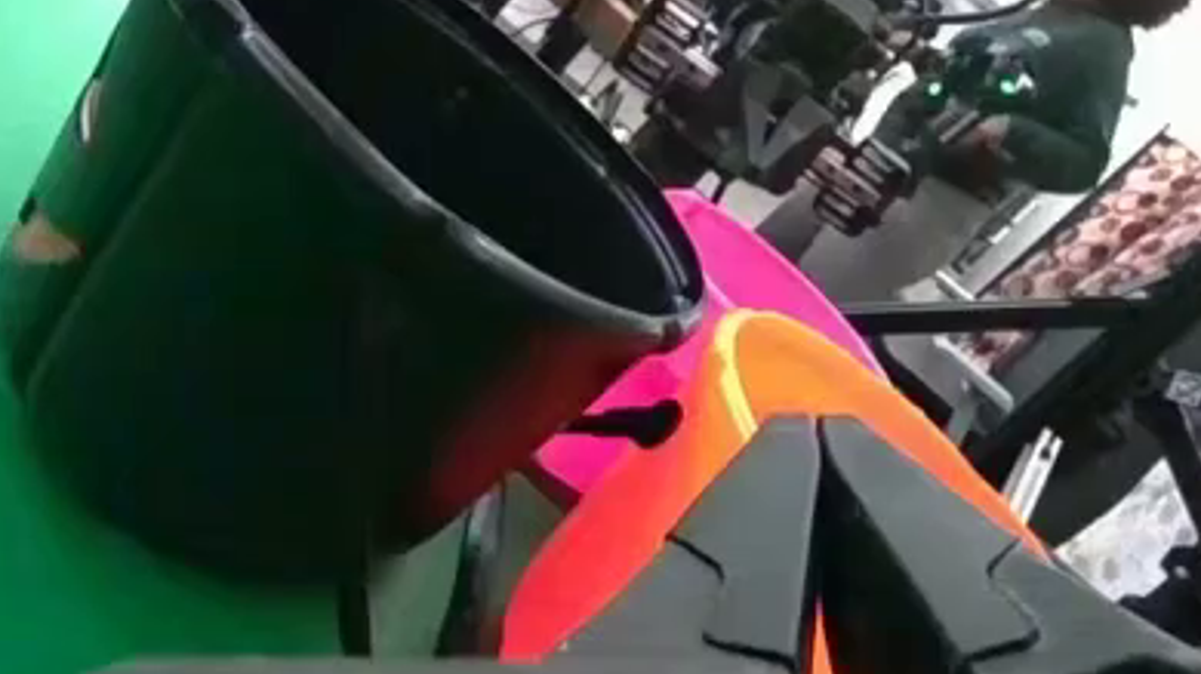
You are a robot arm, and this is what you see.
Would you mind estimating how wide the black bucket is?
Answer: Maybe 0.141 metres.
